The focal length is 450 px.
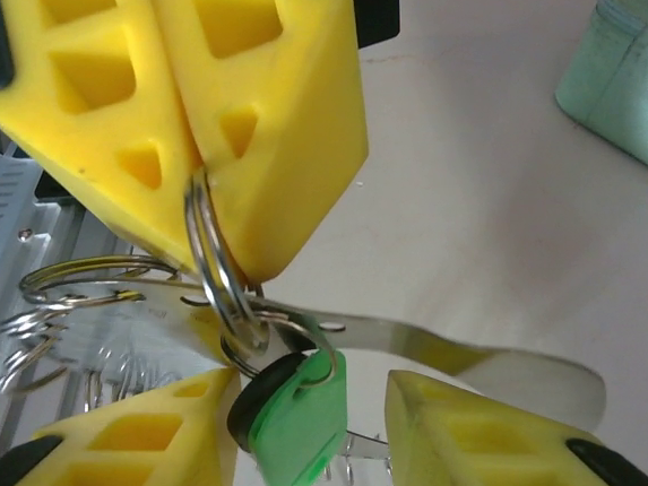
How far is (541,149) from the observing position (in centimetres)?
35.5

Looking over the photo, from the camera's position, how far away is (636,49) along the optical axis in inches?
12.10

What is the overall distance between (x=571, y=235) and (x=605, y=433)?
5.04 inches

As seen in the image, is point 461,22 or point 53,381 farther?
point 461,22

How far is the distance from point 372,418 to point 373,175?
0.178 metres

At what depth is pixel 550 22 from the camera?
18.31 inches

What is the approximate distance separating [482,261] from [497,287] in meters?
0.020

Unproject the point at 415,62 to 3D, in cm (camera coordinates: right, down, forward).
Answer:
(8.8, -17.4, 42.6)

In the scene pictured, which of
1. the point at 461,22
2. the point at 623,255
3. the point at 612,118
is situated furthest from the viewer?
the point at 461,22

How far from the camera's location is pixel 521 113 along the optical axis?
14.98 inches

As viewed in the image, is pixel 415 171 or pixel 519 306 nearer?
pixel 519 306

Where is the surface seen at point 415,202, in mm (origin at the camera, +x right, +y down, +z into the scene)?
(66, -29, 325)

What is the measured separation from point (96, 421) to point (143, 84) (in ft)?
0.168

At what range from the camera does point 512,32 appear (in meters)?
0.455

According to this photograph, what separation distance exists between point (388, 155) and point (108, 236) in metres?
0.220

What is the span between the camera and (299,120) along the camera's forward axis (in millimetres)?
55

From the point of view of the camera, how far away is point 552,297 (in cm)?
28.0

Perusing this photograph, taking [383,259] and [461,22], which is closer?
[383,259]

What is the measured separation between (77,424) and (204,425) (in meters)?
0.019

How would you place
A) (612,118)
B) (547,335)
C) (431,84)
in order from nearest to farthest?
(547,335), (612,118), (431,84)

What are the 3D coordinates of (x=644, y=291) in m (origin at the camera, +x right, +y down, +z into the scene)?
(0.199, 0.030, 0.282)

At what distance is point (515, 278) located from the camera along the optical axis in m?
0.288

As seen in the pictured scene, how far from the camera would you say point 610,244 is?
0.990 ft
